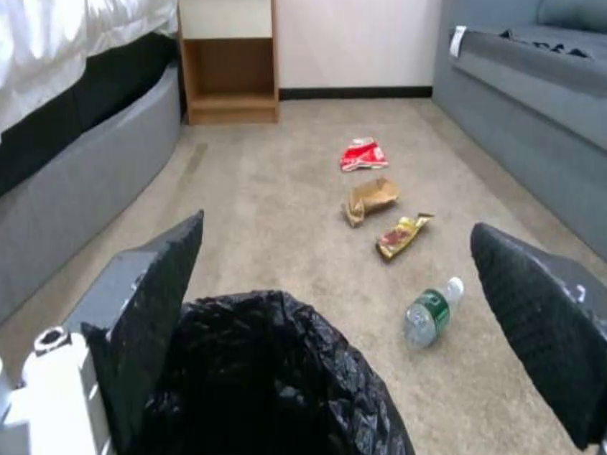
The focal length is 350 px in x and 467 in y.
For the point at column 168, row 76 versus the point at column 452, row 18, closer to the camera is the point at column 168, row 76.
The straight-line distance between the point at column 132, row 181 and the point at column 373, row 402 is 0.98 m.
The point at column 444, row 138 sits 1.41 m from the camera.
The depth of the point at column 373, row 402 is 0.22 m.
